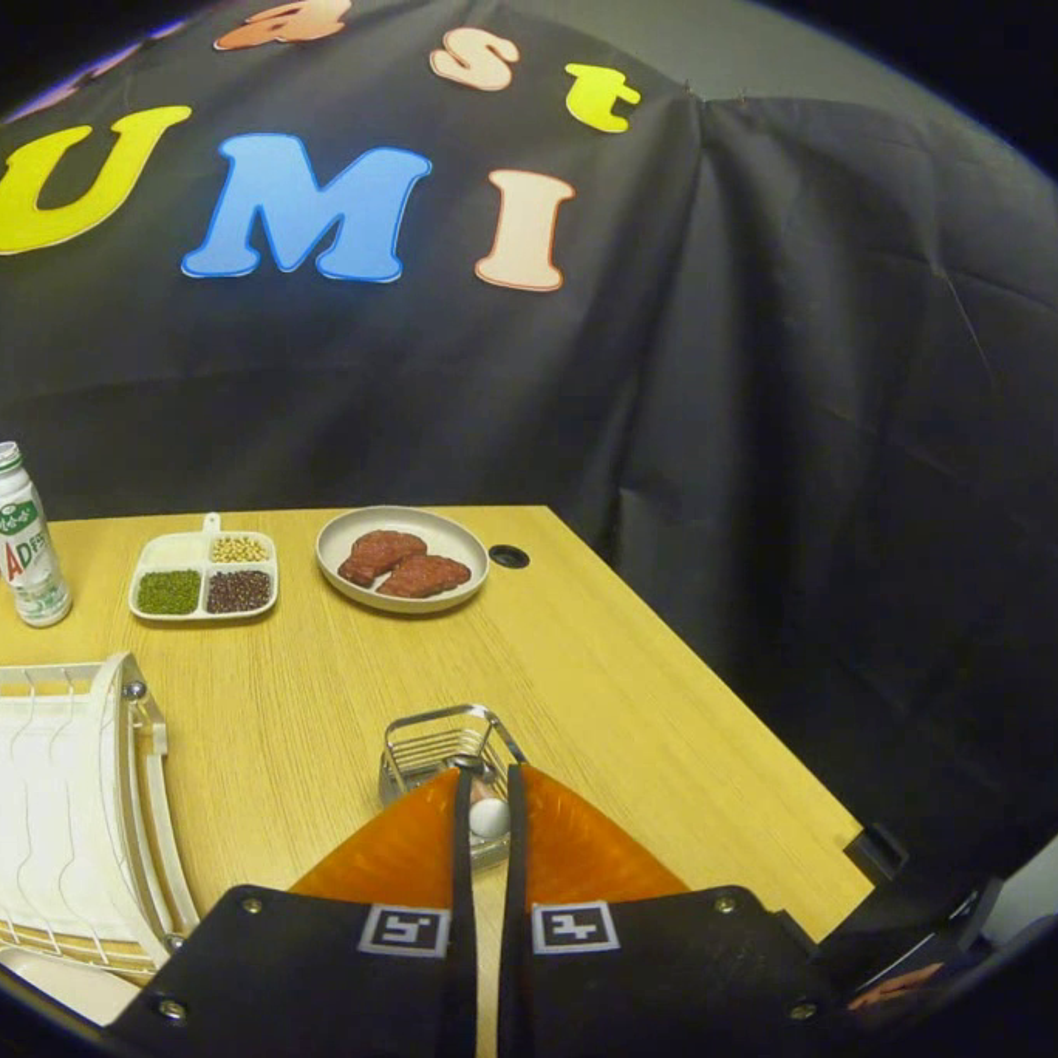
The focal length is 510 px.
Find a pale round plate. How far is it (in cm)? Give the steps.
Pixel: (453, 543)
Endpoints: (319, 559), (488, 559)
Size in the image = 488 - 319 = 169 px
True size ≈ 19.2 cm
Depth = focal length * true size / size in the image = 510 * 19.2 / 169 = 57.9 cm
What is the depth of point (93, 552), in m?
0.457
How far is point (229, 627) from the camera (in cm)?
42.4
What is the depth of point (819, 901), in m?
0.251
